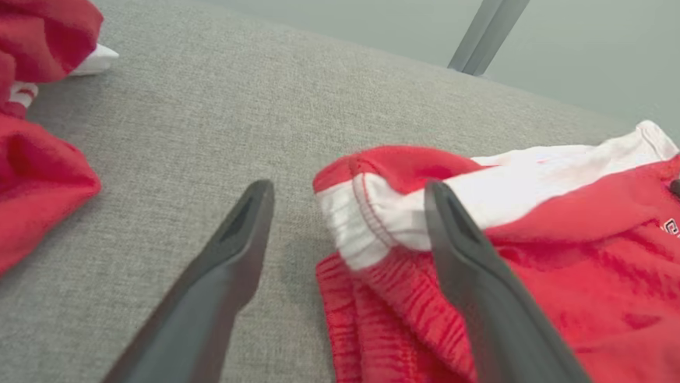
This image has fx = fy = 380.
The z-distance from the camera to pixel x=240, y=295 is three inches.
Of pixel x=455, y=30 and pixel x=226, y=192, the one sitting further away is pixel x=455, y=30.
The real-world distance between pixel x=509, y=326 and pixel x=433, y=18 is approximately twenty-four inches.
Ranking pixel x=38, y=122 and pixel x=433, y=18 by depth, the farther comes out as pixel x=433, y=18.
Measured from the camera, pixel x=548, y=15 is twenty-three inches away.
The distance from the camera to pixel x=509, y=326 is three inches.
The estimated distance from pixel x=38, y=122 to pixel x=226, y=192 is three inches.
